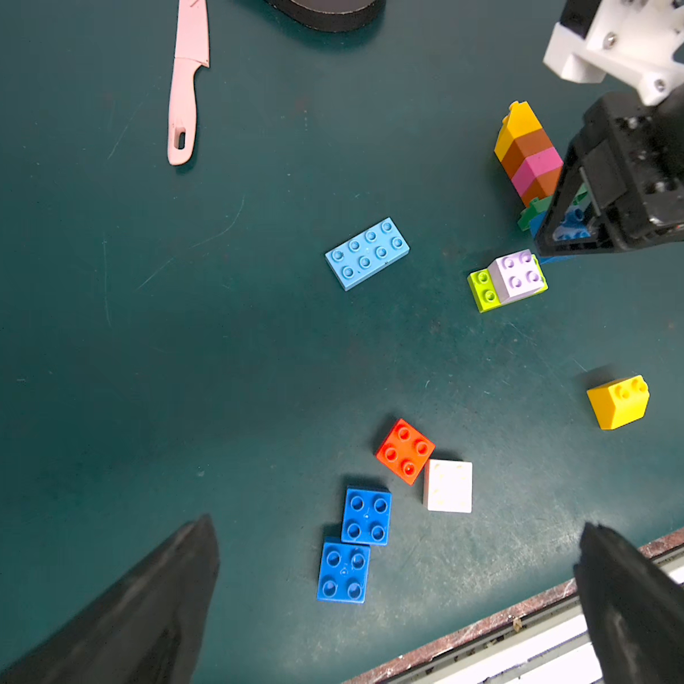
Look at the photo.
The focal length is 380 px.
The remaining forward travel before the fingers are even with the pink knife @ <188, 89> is 0.32 m.
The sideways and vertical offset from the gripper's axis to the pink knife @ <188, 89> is 0.18 m left and 0.11 m up.
